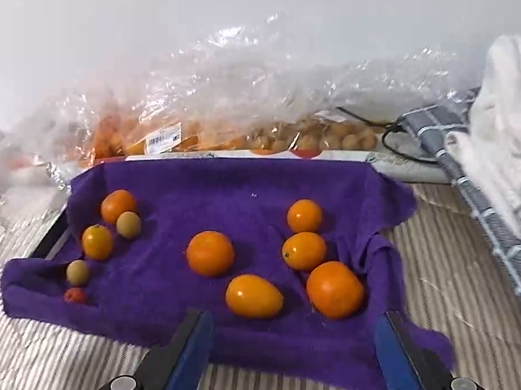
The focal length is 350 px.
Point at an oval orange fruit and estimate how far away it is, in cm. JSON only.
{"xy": [303, 250], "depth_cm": 27.1}
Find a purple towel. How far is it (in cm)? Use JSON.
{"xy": [143, 291], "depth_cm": 27.9}
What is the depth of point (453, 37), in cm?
40.7
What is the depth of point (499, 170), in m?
0.274
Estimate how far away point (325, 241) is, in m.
0.308
